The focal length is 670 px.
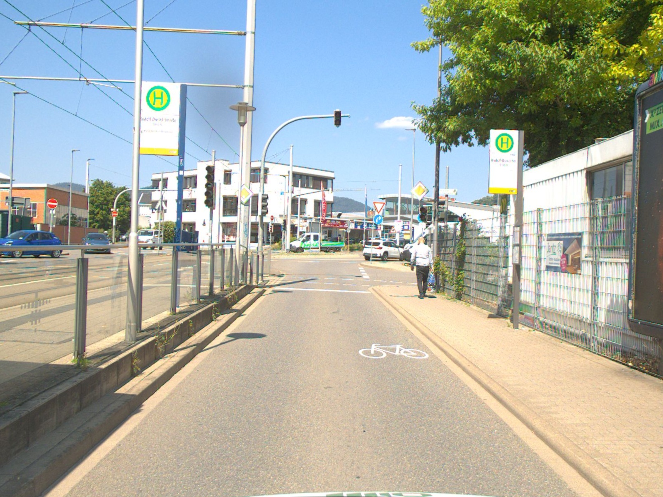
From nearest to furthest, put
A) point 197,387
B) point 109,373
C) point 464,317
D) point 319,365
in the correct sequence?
point 109,373
point 197,387
point 319,365
point 464,317

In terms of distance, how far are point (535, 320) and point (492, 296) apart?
3.06 m

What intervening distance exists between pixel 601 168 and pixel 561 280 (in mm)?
1849

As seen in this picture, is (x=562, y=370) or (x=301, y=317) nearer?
(x=562, y=370)

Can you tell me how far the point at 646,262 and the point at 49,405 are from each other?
649 centimetres

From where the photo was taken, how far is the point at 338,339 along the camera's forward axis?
10772mm

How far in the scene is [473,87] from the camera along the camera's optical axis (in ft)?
51.3

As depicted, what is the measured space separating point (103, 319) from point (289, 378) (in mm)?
3164

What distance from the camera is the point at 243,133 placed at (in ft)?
56.4

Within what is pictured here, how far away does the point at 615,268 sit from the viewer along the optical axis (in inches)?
346

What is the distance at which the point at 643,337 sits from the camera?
358 inches

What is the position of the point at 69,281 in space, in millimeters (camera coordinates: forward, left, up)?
(18840, 7318, -861)

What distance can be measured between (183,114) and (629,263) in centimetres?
728

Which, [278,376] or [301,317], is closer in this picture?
[278,376]

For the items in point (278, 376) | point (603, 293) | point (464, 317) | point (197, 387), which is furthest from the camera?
point (464, 317)

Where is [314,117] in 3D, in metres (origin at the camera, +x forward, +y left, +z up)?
(26.55, 0.68, 4.98)

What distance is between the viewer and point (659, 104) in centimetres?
762

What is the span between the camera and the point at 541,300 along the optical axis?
11770mm

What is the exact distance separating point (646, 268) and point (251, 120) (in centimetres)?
1436

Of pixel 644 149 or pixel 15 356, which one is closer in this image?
pixel 15 356

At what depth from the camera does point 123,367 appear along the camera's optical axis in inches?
264

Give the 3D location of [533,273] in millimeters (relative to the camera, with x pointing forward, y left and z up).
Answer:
(13819, -4200, -492)

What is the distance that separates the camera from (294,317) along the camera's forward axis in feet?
45.5
